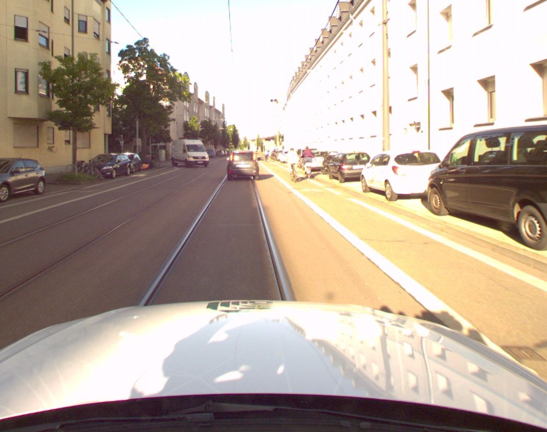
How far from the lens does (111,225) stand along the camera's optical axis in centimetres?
819

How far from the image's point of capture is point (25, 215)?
9743mm

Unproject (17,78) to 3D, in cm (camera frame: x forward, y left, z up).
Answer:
(1875, 1310, 681)

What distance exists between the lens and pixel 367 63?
25272 millimetres

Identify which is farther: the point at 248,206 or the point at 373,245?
the point at 248,206

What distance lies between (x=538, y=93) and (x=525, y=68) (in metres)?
0.78

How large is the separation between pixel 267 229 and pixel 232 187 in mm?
8847

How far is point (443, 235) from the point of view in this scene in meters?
7.93

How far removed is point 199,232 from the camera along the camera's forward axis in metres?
7.61

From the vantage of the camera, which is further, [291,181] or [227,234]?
[291,181]

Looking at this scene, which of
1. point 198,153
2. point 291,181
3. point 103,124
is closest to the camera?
point 291,181

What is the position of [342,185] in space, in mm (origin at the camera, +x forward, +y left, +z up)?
(17376, -2836, 1328)

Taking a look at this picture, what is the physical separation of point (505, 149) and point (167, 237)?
5928mm

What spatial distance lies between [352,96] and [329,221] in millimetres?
22396

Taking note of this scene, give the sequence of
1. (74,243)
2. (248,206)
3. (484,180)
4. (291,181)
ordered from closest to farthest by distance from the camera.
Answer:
(74,243), (484,180), (248,206), (291,181)

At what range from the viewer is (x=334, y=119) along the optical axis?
3516 centimetres

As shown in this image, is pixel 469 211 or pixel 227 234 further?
pixel 469 211

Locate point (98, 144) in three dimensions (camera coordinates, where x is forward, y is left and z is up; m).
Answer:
(31.29, 14.26, 5.64)

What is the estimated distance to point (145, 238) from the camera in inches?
276

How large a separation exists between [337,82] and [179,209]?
26886 mm

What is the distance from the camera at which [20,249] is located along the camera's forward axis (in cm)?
623

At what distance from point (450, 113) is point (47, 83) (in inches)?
797

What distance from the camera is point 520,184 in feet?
21.7
